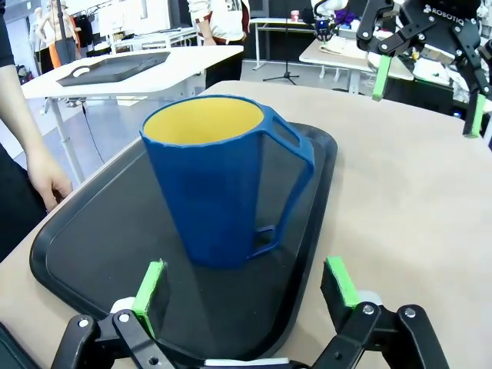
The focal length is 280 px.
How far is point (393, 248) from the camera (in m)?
0.226
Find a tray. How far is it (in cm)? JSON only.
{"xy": [93, 253], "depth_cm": 23.1}
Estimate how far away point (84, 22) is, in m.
3.937
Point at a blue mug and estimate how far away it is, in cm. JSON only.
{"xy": [204, 157], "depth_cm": 14.1}
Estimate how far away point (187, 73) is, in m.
0.752
